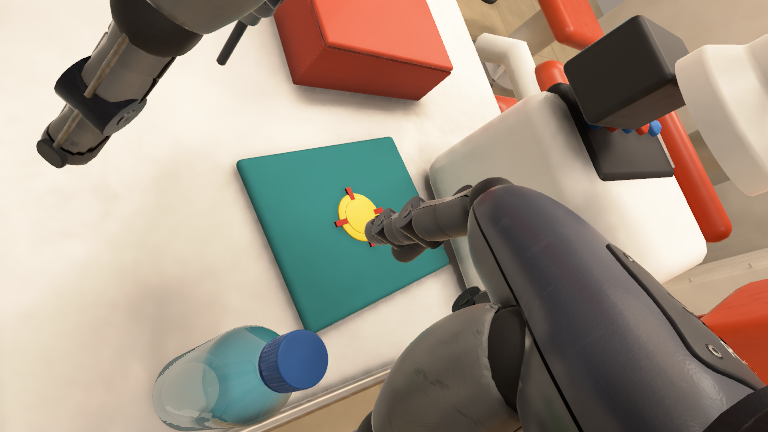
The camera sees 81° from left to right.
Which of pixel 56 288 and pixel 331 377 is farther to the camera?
pixel 331 377

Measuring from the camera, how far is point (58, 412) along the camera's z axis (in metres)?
0.29

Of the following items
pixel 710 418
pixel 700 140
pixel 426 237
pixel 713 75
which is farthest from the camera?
pixel 700 140

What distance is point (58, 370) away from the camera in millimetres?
300

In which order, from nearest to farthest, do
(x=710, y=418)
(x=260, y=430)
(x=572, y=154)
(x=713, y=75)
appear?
1. (x=710, y=418)
2. (x=713, y=75)
3. (x=260, y=430)
4. (x=572, y=154)

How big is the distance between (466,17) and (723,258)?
251.3 centimetres

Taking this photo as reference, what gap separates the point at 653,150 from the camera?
583mm

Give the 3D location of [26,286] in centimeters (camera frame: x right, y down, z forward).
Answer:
(-24.2, 4.8, 30.6)

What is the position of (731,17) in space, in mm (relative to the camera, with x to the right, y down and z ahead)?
(2381, -1360, 3100)

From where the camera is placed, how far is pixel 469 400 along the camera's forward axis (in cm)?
9.3

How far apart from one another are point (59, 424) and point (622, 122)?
20.82 inches

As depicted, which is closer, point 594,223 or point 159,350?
point 159,350

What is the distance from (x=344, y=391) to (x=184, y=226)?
201mm

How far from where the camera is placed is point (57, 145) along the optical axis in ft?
0.45

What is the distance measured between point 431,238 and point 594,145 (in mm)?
365

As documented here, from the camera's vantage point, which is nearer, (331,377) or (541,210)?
(541,210)

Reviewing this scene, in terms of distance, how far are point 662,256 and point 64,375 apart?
1.790 feet

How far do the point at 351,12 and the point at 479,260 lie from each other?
1.530 ft

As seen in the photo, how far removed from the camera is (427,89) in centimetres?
63.4

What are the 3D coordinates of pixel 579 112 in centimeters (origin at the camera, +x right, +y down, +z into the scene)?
(20.6, -10.9, 47.6)

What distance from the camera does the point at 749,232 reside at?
10.229 feet

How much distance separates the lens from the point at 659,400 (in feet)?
0.23

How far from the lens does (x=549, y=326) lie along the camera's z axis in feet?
0.28
